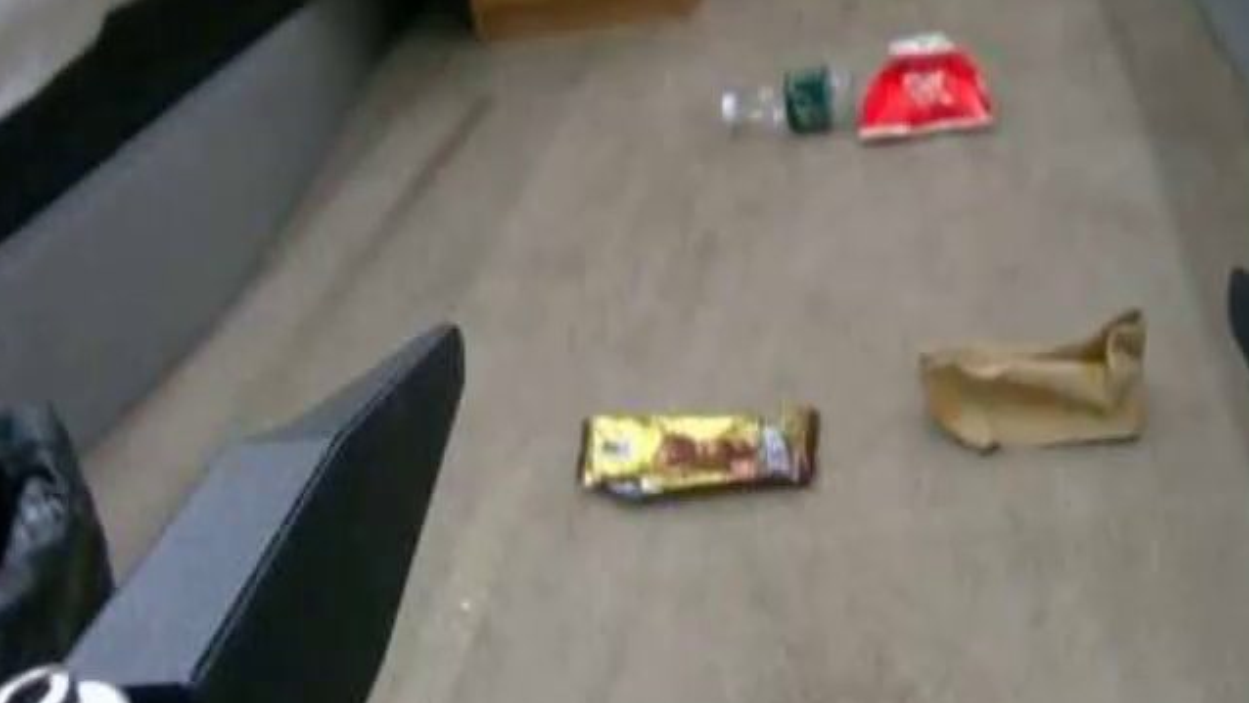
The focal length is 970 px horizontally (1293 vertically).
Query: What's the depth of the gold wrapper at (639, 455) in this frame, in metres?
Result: 0.825
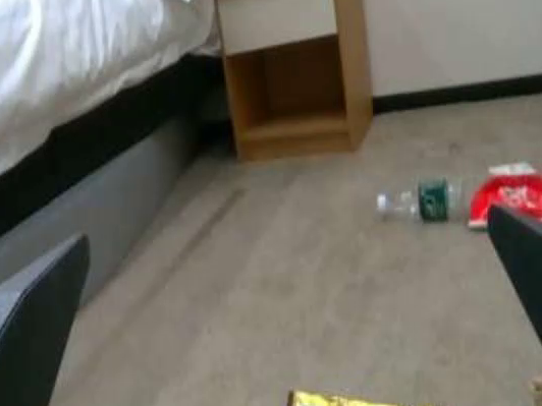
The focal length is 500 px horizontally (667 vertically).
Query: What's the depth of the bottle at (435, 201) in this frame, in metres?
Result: 1.024
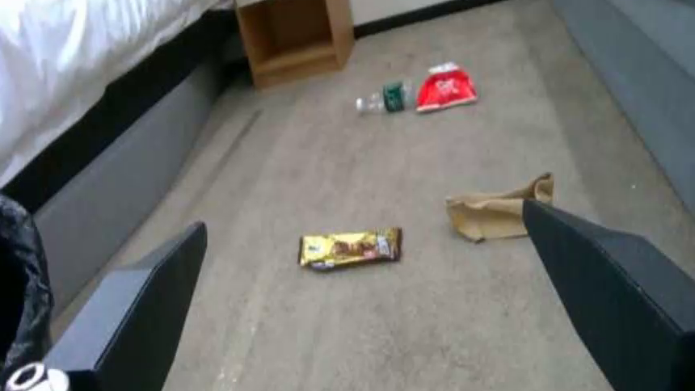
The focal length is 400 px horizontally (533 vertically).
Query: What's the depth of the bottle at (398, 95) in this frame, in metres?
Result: 1.170
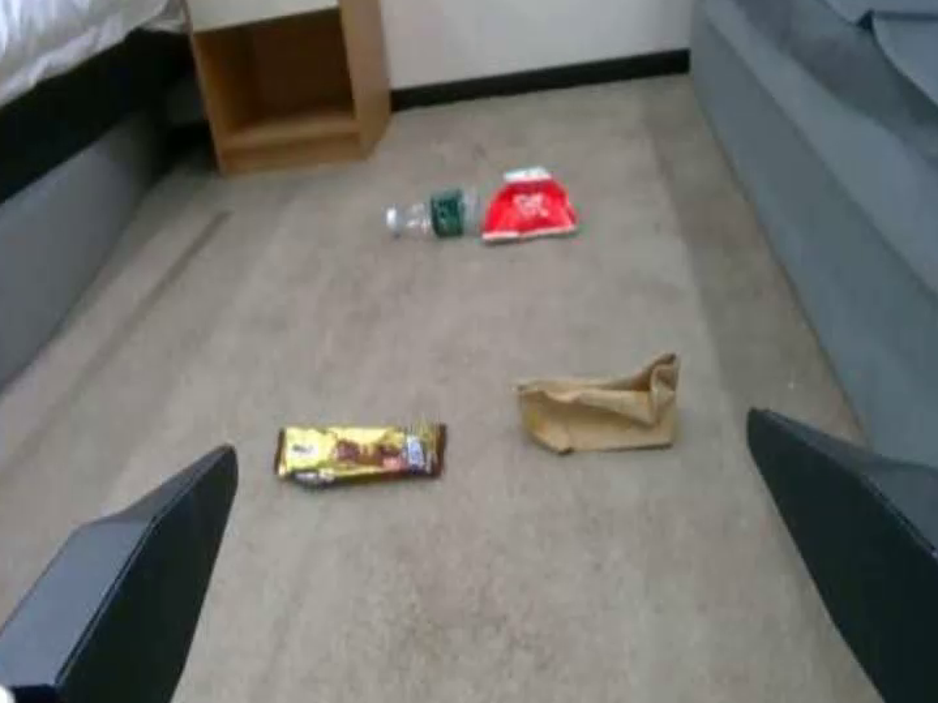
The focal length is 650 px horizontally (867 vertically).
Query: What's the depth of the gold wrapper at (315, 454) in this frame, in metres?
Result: 0.774
